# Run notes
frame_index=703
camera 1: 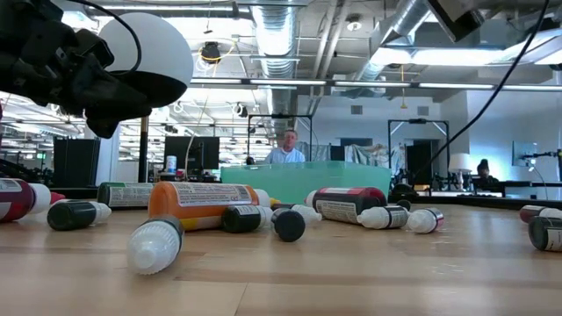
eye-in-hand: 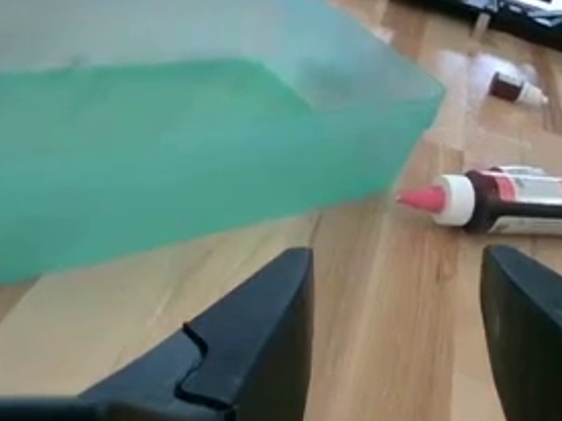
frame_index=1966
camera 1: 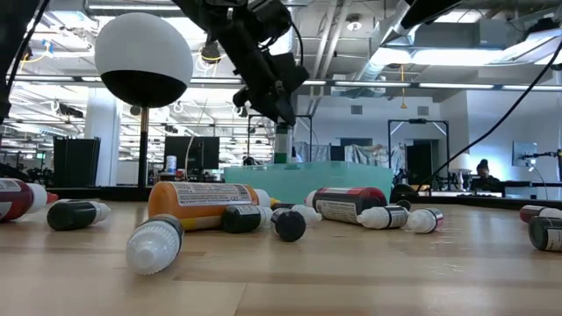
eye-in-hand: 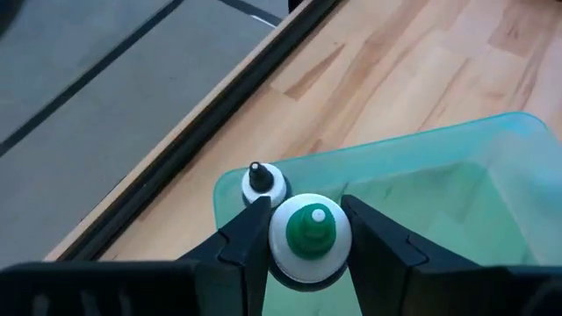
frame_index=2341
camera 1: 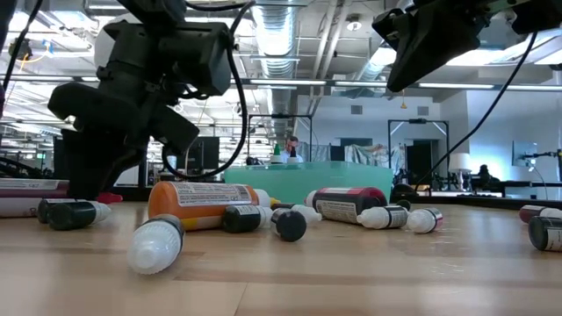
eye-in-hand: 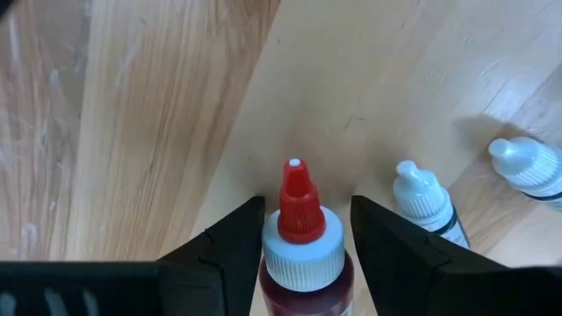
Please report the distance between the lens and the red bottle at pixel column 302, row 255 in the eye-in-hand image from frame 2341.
Approximately 87 mm
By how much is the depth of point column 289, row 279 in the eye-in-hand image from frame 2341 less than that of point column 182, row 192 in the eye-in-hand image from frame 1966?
195 mm
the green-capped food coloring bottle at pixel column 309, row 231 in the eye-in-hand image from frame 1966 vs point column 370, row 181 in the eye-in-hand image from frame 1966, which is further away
Point column 370, row 181 in the eye-in-hand image from frame 1966
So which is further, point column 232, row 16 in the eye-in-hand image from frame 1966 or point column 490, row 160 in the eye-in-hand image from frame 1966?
Point column 232, row 16 in the eye-in-hand image from frame 1966
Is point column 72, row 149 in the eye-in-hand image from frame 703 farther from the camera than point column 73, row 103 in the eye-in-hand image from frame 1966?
No
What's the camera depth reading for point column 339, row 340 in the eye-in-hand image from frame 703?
Approximately 289 mm
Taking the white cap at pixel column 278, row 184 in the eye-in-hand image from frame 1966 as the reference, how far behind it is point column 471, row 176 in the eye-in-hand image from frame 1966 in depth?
Approximately 88 mm
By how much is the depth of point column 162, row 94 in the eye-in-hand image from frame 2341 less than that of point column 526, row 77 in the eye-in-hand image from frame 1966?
220 mm
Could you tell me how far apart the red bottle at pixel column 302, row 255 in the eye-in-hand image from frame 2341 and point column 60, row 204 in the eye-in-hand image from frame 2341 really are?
Approximately 88 mm
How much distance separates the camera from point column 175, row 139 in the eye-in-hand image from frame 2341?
Approximately 92 mm
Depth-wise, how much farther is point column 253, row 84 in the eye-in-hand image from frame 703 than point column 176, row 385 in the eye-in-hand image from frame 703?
Approximately 394 mm
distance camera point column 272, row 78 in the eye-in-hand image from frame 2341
Approximately 84 mm
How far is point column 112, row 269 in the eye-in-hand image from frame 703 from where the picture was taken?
Approximately 297 mm
